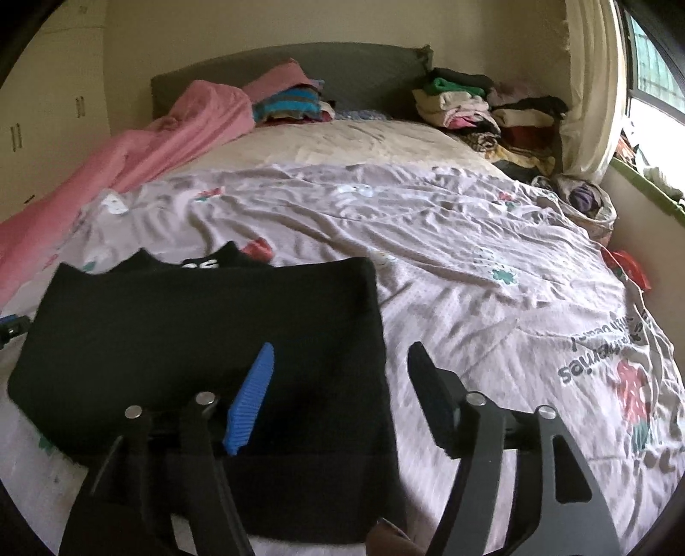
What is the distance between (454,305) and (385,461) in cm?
16.0

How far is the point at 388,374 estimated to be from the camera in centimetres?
18.0

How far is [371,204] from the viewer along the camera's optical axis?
1.284ft

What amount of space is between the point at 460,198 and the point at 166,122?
4.427 feet

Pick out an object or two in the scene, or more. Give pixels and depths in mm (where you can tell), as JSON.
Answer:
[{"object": "headboard", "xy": [343, 73], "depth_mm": 1381}, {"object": "window", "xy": [651, 86]}]

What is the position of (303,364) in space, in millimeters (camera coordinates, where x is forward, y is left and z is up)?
(164, 24, -55)

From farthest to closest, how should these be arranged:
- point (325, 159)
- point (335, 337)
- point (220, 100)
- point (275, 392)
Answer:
point (220, 100) > point (325, 159) > point (335, 337) > point (275, 392)

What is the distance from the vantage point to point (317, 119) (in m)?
1.303

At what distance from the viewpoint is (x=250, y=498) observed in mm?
97

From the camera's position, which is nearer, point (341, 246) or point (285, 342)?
point (285, 342)

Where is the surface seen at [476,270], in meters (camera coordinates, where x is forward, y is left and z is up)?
(0.273, -0.156, 0.012)

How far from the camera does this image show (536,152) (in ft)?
3.770

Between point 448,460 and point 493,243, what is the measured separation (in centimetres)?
29.0

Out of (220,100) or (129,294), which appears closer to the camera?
(129,294)

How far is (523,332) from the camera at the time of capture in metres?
0.198

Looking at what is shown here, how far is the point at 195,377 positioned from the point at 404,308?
0.179 m

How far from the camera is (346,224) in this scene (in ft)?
1.104

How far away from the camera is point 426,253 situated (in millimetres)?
293
